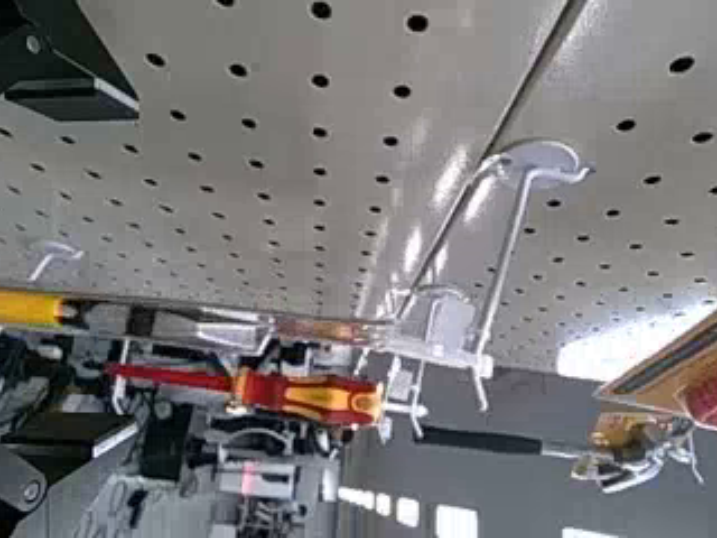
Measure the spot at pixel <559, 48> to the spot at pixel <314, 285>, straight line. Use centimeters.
25.8 cm.

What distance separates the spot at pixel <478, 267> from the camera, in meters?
0.315 m.

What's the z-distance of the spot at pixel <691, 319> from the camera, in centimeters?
35.3 cm.

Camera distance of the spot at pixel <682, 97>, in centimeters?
16.4 cm.

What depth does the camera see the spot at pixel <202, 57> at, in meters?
0.173 m.

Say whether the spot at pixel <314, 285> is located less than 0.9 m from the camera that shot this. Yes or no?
Yes.

